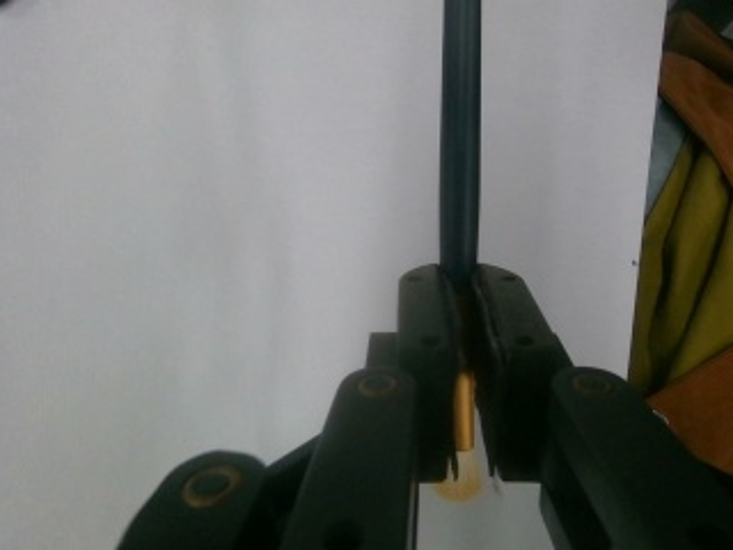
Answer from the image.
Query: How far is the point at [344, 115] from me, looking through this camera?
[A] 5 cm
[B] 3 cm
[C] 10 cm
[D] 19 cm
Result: [D] 19 cm
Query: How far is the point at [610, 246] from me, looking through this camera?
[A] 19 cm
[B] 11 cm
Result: [A] 19 cm
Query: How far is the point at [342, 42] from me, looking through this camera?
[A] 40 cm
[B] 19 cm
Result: [B] 19 cm
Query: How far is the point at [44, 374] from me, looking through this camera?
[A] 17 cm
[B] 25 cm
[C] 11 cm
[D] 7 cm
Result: [A] 17 cm
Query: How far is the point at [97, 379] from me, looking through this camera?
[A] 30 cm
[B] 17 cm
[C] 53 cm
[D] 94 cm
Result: [B] 17 cm
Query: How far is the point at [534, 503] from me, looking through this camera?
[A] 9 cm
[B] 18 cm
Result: [B] 18 cm
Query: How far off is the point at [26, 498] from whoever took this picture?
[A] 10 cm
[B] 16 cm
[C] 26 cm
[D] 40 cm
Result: [B] 16 cm
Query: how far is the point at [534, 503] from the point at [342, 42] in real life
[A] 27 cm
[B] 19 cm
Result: [B] 19 cm
